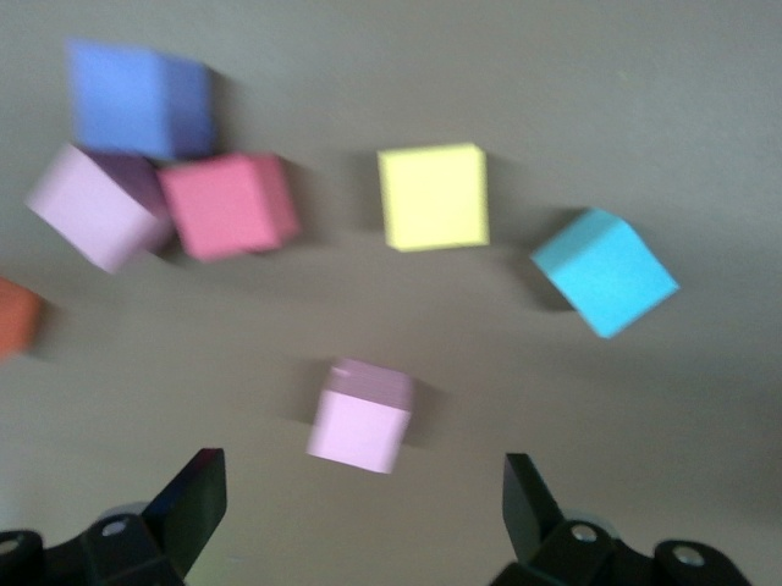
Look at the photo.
Query: In the direction the gripper is pointing, how far off is the pink block at (x=102, y=200)? Use inches.
Result: Around 6.5 inches to go.
Query: what move, relative to the hand itself, reaches the blue block at (x=601, y=265)
Use inches.
Result: About 5.7 inches to the right, 2.8 inches up and 5.8 inches forward.
Query: Is the gripper currently to the right of the yellow block at (x=433, y=186), so that it must move left? Return a boolean.
Result: false
Query: Where does the pink block at (x=102, y=200) sit laterally compared with the fingertips? Use inches.
Result: Approximately 7.5 inches to the left.
Query: How close are the fingertips to the pink cube at (x=232, y=208), distance-wise? Use inches.
Result: 8.6 inches away.
